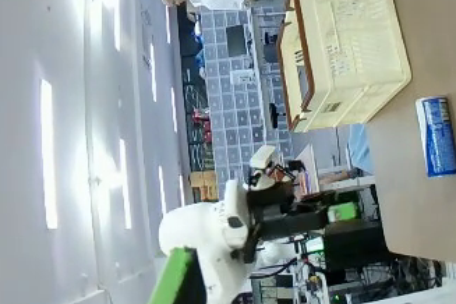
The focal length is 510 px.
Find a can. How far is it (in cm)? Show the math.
Position in the image: (434, 115)
Edges: (431, 98), (444, 175)
Size in the image = √((444 − 431)² + (175 − 98)²) = 78 px
Real size ≈ 12.7 cm
Distance = focal length × real size ÷ size in the image = 510 × 12.7 ÷ 78 = 83.0 cm
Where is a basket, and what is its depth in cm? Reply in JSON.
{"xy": [342, 48], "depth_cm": 93.9}
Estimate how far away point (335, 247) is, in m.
2.850
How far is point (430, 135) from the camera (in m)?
0.802
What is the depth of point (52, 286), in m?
2.765
